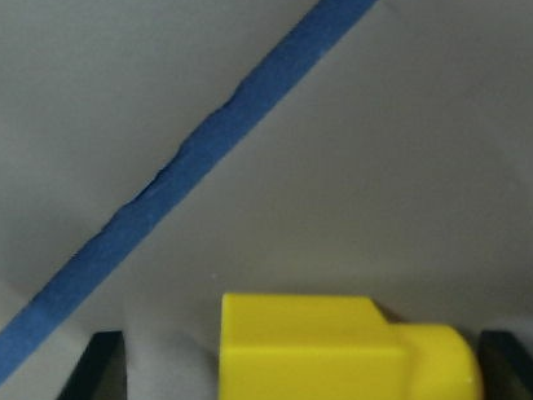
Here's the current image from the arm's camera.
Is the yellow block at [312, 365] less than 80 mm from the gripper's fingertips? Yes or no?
Yes.
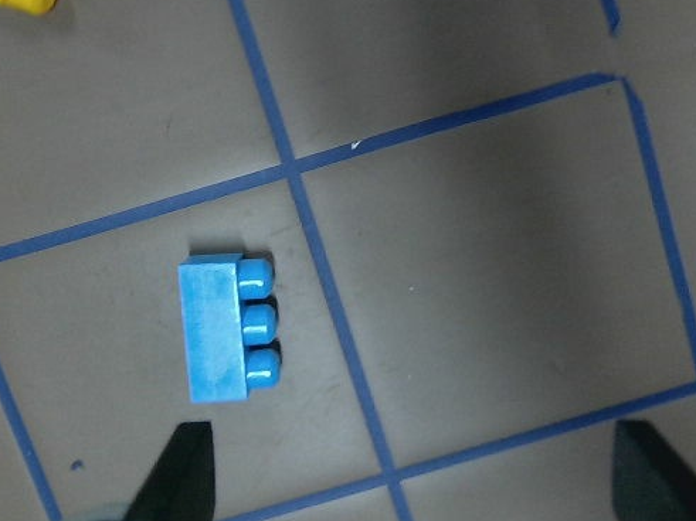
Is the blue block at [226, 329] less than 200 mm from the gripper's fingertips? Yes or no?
No.
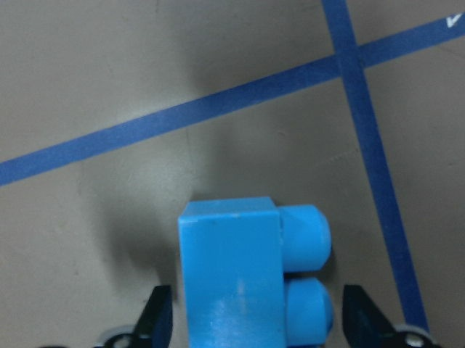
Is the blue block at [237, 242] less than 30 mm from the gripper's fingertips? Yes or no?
No.
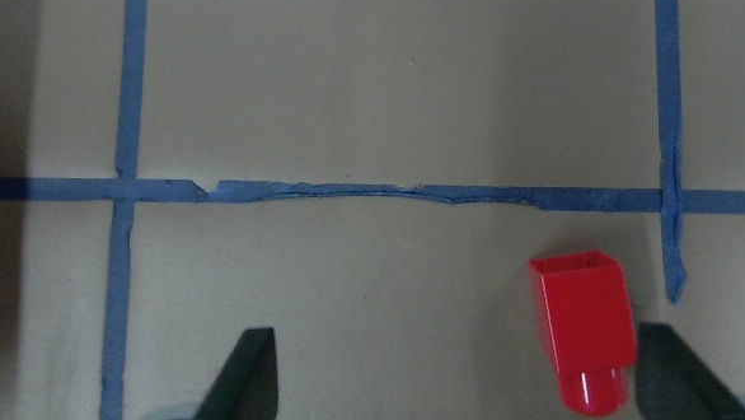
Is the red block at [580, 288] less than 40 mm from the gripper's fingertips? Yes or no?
No.
